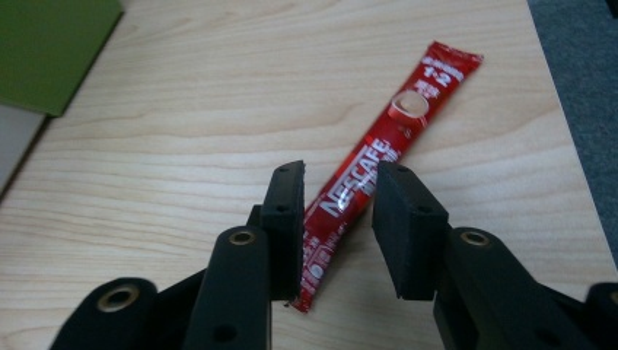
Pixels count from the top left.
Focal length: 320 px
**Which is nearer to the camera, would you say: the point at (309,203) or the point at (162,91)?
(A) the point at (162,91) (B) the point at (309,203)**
B

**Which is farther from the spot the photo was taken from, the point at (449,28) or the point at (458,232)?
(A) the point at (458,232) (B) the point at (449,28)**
B

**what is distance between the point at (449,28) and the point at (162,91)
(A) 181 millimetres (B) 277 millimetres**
A

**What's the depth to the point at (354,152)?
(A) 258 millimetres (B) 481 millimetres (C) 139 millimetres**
C

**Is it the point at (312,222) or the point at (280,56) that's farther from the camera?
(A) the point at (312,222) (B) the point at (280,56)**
B

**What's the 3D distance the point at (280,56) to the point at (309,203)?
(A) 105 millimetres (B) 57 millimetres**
A

